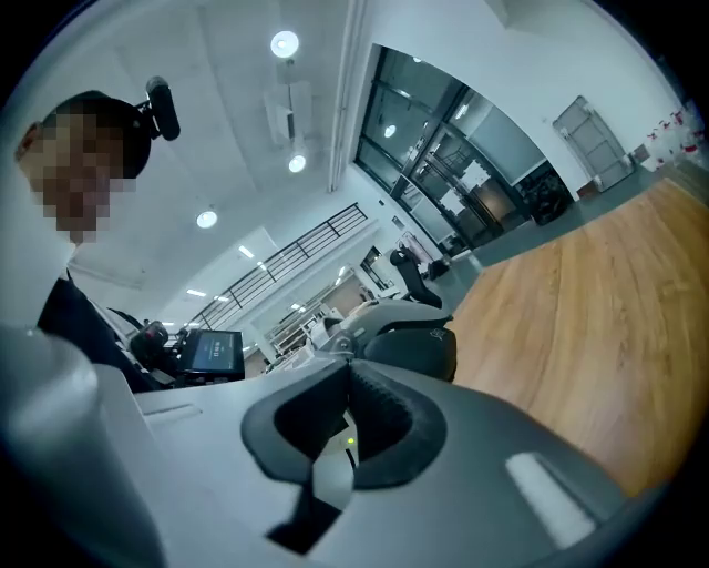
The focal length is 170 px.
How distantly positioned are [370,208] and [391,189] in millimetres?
877

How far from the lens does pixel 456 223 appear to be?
317.8 cm

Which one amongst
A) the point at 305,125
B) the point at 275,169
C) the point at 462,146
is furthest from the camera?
the point at 275,169

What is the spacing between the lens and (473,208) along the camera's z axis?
263.4cm

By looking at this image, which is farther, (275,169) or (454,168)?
(275,169)

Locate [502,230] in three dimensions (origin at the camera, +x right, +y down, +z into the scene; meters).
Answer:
(2.784, -0.903, 2.392)

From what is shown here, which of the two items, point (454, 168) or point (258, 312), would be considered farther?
point (258, 312)

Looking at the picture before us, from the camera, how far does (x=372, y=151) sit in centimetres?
359.1

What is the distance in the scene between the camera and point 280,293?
4.07 metres

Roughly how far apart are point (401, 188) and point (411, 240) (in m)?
1.34

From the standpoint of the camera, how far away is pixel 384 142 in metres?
3.19

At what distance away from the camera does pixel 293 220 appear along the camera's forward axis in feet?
15.57

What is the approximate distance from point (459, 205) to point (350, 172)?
302.6cm

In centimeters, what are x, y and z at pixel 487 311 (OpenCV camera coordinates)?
(45.5, 10.6, 46.0)

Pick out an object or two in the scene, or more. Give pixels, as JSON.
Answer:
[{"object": "case", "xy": [415, 353]}]

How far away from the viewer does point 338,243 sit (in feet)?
14.69

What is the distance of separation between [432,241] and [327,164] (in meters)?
3.79

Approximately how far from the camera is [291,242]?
15.088 ft
